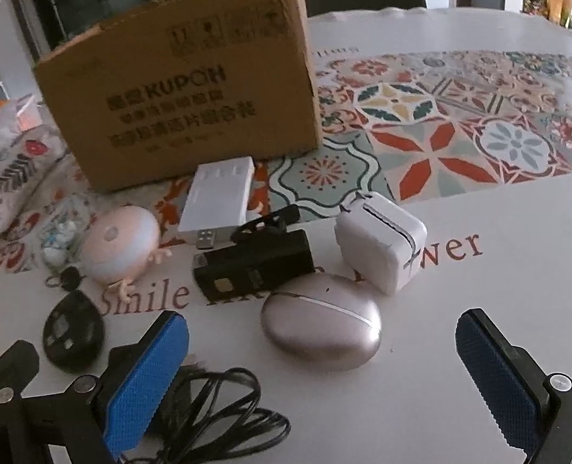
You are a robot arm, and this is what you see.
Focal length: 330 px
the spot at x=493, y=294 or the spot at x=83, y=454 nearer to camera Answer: the spot at x=83, y=454
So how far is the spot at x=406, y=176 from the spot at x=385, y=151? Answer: 0.04 meters
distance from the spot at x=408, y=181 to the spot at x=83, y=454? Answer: 0.25 meters
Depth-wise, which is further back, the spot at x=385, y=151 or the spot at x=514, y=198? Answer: the spot at x=385, y=151
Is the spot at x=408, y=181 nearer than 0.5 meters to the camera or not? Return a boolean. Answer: true
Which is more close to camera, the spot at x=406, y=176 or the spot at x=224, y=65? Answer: the spot at x=224, y=65
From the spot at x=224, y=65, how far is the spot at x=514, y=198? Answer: 0.24 meters
